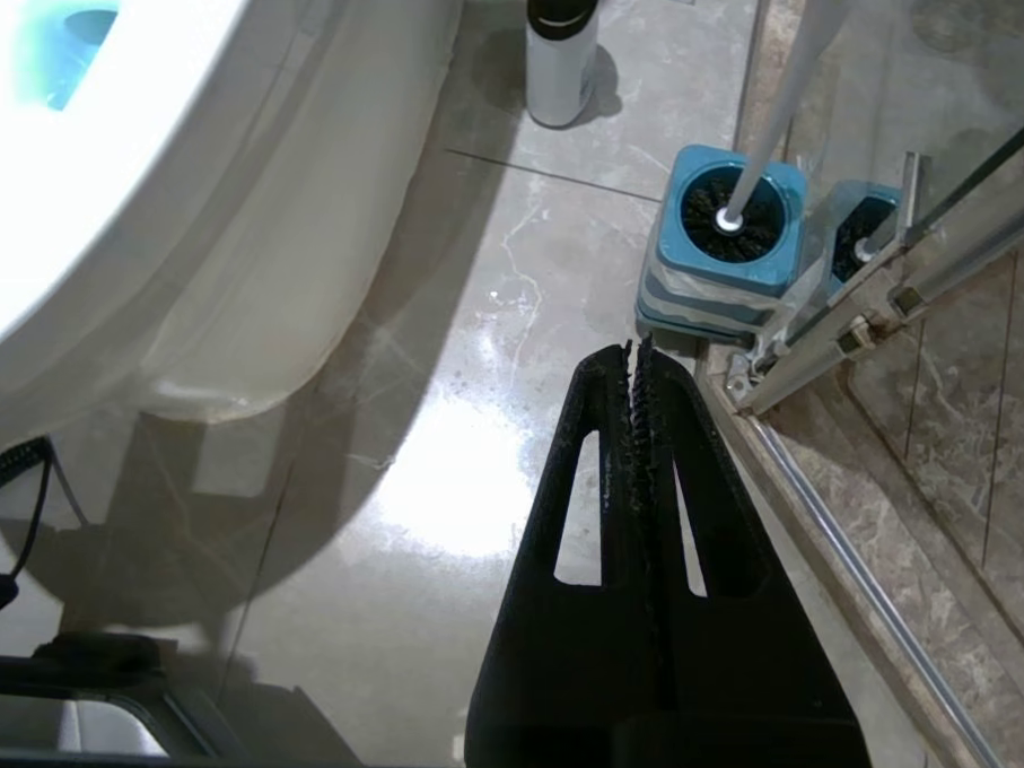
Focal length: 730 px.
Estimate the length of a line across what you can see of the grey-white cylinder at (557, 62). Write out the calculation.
Physical size ≈ 6.1 cm
Opposite edges: (527, 62), (593, 64)
Apparent size = √((593 - 527)² + (64 - 62)²) = 66 px
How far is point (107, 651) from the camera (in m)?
0.53
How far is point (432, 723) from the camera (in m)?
0.61
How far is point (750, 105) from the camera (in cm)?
71.2
